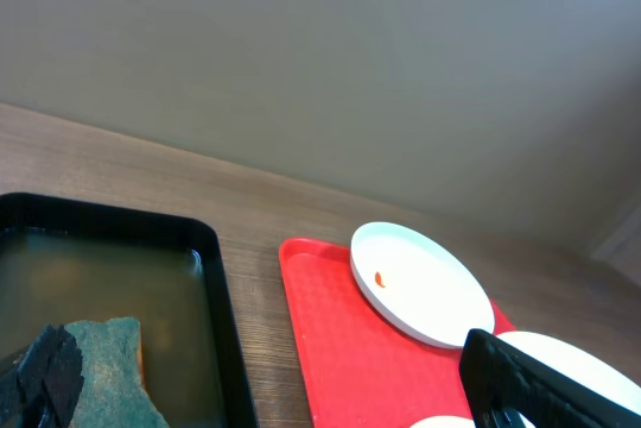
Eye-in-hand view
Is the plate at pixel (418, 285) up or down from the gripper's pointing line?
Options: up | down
down
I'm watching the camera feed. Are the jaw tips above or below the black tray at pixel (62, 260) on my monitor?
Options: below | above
below
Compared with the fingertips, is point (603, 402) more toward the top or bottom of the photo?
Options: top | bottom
bottom
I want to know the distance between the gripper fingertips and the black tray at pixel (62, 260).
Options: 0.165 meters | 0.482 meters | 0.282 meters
0.282 meters
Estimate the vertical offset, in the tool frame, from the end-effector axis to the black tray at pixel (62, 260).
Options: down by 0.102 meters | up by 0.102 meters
down by 0.102 meters
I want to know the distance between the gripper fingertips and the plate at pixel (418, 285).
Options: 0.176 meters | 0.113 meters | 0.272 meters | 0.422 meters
0.422 meters
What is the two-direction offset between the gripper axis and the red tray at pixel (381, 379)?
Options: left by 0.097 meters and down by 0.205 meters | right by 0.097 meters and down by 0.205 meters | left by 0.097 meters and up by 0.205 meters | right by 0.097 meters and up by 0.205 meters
right by 0.097 meters and down by 0.205 meters
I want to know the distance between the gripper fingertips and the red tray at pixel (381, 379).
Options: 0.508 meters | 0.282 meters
0.282 meters
